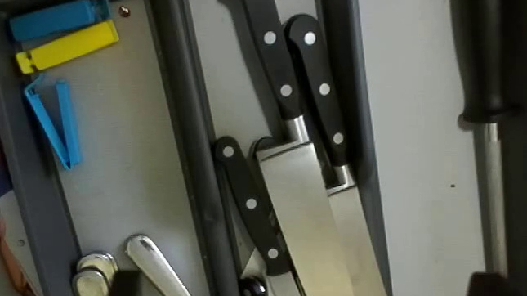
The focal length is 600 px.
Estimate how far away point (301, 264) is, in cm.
41.8
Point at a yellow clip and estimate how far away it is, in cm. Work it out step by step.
Location: (94, 37)
Opposite edges: (18, 66), (115, 30)
Size in pixels = √((115 − 18)² + (66 − 30)²) = 103 px
True size ≈ 6.4 cm
Depth = focal length × true size ÷ size in pixels = 600 × 6.4 ÷ 103 = 37.3 cm
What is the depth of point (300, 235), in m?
0.41
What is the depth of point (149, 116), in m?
0.40
